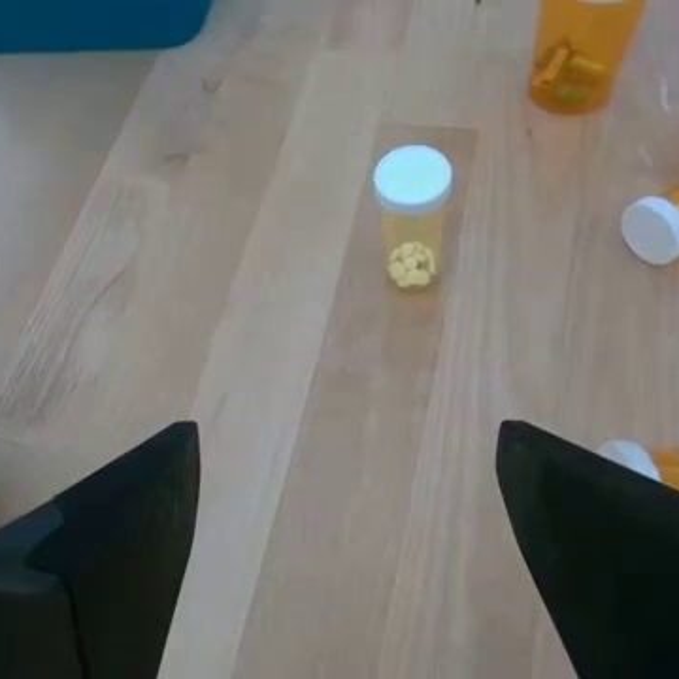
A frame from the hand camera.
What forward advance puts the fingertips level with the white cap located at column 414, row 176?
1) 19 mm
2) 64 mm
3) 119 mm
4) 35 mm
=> 3) 119 mm
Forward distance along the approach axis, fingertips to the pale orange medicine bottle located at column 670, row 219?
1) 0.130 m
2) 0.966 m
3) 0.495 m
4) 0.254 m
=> 1) 0.130 m
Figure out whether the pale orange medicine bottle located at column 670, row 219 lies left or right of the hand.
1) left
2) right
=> 2) right
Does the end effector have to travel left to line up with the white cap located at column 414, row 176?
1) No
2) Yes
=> 1) No
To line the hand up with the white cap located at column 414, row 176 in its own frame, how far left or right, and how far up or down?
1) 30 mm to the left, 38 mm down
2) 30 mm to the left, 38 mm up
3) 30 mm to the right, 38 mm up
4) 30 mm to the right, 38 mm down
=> 3) 30 mm to the right, 38 mm up
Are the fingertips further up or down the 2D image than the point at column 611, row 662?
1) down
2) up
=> 2) up
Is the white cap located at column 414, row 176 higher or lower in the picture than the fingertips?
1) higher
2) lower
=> 1) higher
